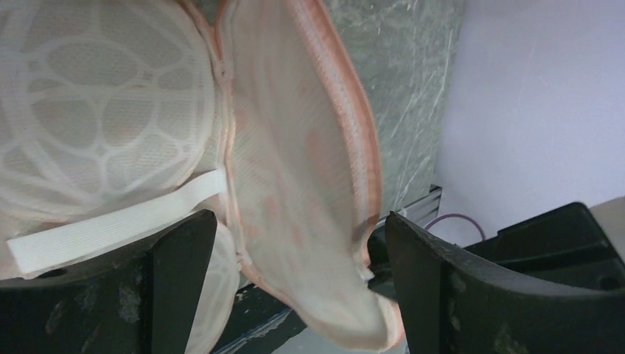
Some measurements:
**Question:** Does the laundry bag seen at column 175, row 116 sit left of your fingertips? (yes/no)
**Answer:** Yes.

**Question:** In the photo, do the fingertips sit to the right or to the left of the white strap seen at column 85, row 239?
**Answer:** Right.

**Question:** Is 0.045 m forward too short, in the sense that the gripper's fingertips would stop short of the laundry bag seen at column 175, row 116? (yes/no)
**Answer:** Yes.

